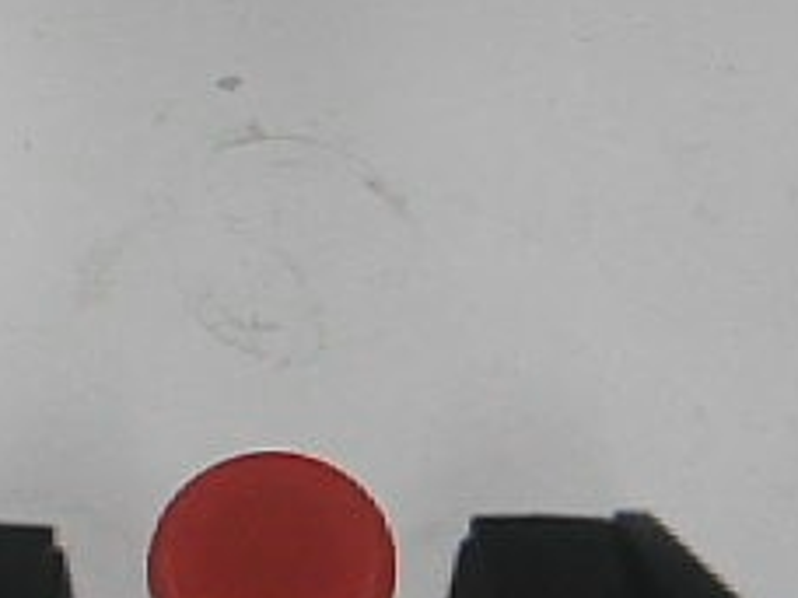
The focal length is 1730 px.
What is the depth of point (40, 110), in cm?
42.7
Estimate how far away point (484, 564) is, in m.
0.10
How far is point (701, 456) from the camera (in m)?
0.37
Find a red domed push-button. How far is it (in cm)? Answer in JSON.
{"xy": [274, 550], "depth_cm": 26.9}
